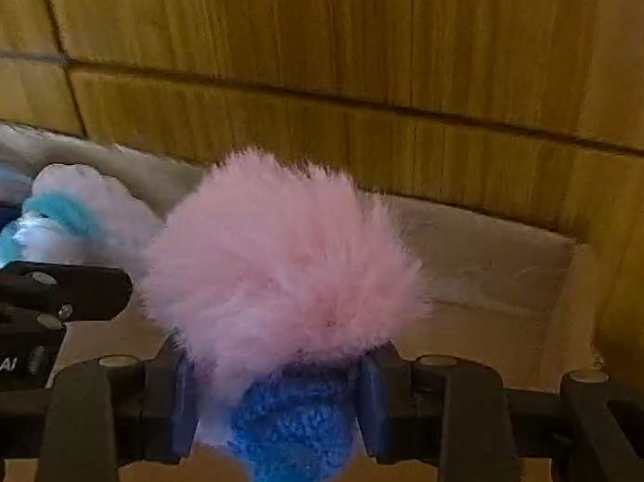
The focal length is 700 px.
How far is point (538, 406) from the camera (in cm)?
8.6
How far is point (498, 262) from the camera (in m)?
0.209
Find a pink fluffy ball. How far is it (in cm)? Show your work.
Position in the image: (274, 268)
Opposite edges: (170, 329), (385, 205)
Span in pixels = sqrt((385 - 170)**2 + (329 - 205)**2) = 248 px
Real span ~ 4.6 cm
Depth = focal length * real span / span in pixels = 700 * 4.6 / 248 = 13.0 cm
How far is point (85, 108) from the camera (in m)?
0.240
